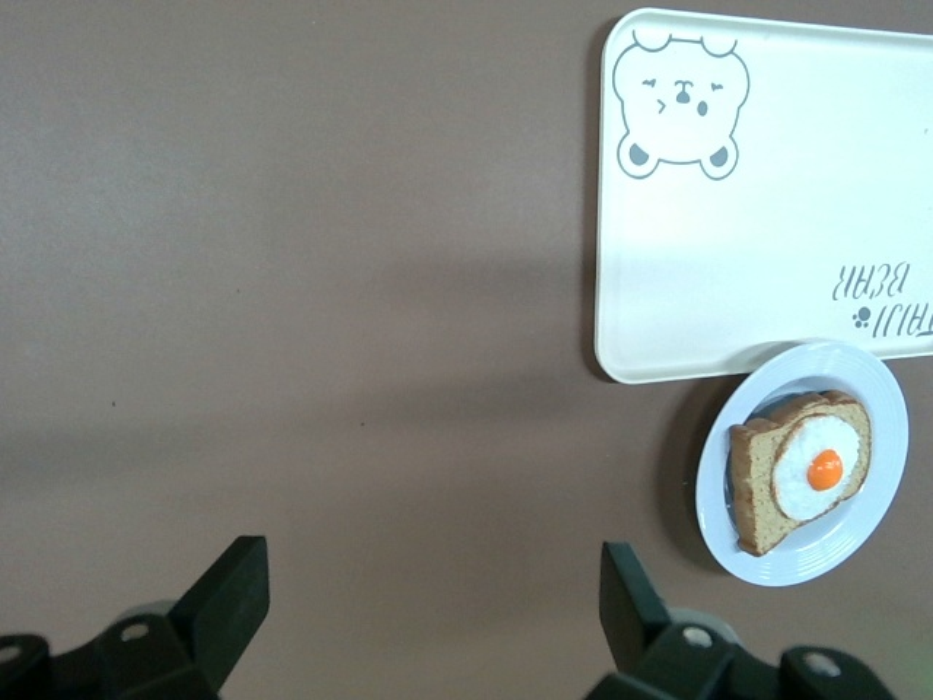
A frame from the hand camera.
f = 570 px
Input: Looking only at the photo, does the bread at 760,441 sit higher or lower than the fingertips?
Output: higher
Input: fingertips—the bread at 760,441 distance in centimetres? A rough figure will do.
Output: 36 cm
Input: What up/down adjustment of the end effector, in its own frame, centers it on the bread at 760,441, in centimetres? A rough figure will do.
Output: down 3 cm
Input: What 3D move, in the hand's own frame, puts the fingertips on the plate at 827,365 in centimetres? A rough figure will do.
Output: right 31 cm, up 3 cm, forward 31 cm
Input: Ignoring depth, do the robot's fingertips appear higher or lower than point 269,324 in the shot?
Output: lower
